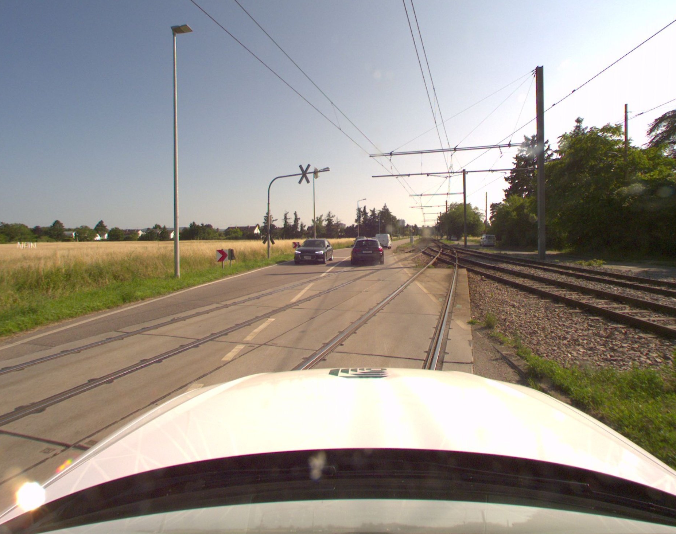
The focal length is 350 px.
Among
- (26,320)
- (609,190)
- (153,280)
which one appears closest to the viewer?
(26,320)

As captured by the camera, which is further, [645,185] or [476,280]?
[645,185]

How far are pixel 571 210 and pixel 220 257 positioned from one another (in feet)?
92.0

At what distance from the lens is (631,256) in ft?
77.5

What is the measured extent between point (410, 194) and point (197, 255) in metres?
38.0

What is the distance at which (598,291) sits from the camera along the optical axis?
9646mm

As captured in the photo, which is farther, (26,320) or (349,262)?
(349,262)

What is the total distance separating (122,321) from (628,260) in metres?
27.8

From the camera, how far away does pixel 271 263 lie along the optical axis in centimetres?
2026

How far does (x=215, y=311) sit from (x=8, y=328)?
319cm

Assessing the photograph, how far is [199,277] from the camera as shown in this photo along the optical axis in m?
12.4

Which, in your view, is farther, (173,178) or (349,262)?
(349,262)

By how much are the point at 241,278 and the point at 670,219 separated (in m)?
28.8

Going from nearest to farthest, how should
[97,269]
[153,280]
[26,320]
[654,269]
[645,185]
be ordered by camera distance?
[26,320] < [97,269] < [153,280] < [654,269] < [645,185]

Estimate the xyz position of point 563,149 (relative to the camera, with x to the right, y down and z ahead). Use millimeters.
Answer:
(19452, -9950, 28815)

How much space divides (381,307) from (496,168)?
18.5 m

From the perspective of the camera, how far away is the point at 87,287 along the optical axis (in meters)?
9.78

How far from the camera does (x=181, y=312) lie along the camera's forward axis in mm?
7641

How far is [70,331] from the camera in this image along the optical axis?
6303 mm

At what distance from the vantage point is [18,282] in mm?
8904

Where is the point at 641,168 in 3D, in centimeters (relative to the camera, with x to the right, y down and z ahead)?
(2319, -740, 2547)

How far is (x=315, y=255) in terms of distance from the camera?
67.1ft

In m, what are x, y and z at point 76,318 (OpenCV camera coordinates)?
(-5.05, 0.96, 7.20)
